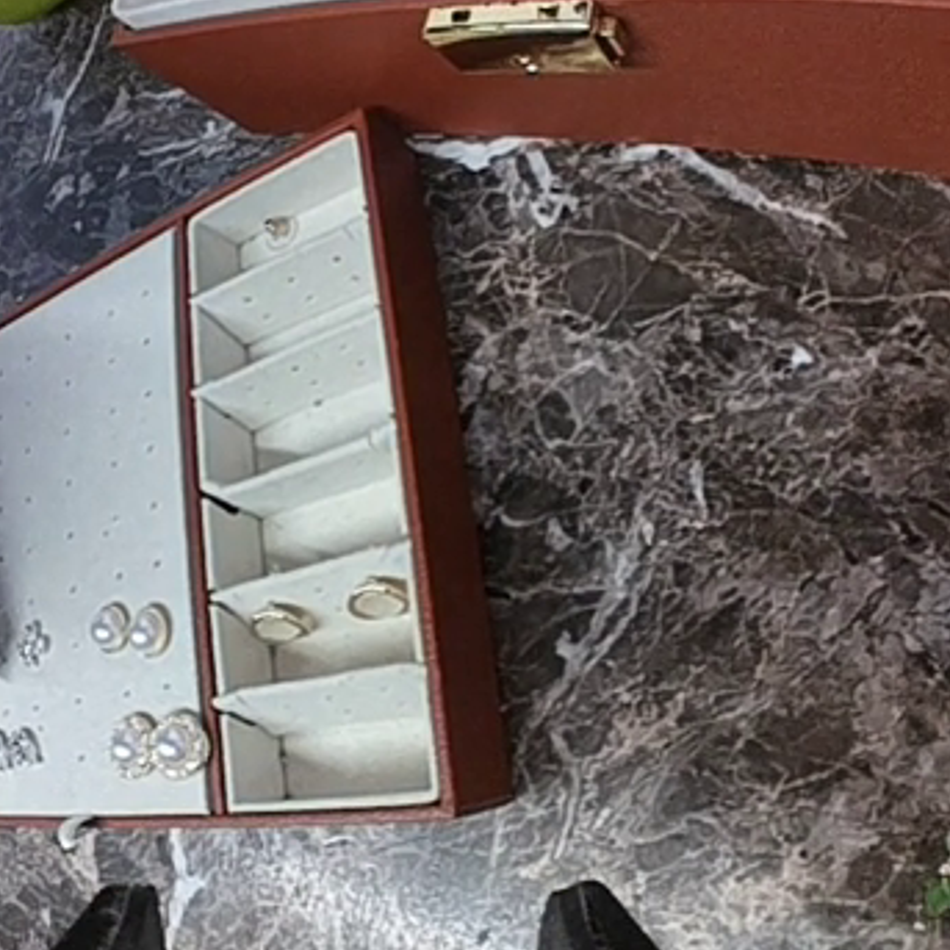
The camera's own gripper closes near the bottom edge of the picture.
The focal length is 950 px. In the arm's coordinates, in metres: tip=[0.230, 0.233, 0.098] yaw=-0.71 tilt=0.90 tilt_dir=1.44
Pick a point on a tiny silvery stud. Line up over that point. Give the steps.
Tiny silvery stud: at (112, 624)
Where the gripper would land: (626, 824)
Gap right in the picture ≈ -0.116 m
Gap up in the picture ≈ 0.044 m
Picture right, in the arm's axes = (cos(yaw), sin(yaw)) = (cos(-0.71), sin(-0.71)) = (0.758, -0.652)
Picture up, in the arm's axes = (-sin(yaw), cos(yaw)) = (0.652, 0.758)
Move = gap right × picture right + gap up × picture up = -0.116 × (0.758, -0.652) + 0.044 × (0.652, 0.758) = (-0.059, 0.109) m
New position = tip + move = (0.230, 0.233) + (-0.059, 0.109) = (0.171, 0.342) m
Length of the move = √((-0.059)² + 0.109²) = 0.124 m
Lined up before the move (within 0.02 m)? 0.124 ≥ 0.02, so no
